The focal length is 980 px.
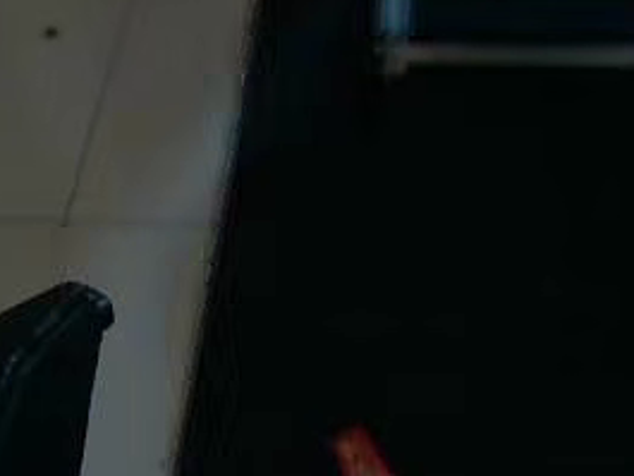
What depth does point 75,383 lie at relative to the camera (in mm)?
96

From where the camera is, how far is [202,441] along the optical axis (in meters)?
0.951

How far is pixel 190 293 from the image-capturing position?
1072mm

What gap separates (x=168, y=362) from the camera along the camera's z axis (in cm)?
102.3

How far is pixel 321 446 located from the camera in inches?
36.86

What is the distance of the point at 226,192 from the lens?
113.4 cm

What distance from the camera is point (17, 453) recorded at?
8.2cm

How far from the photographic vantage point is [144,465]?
96.0 cm

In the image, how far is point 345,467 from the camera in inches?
36.26
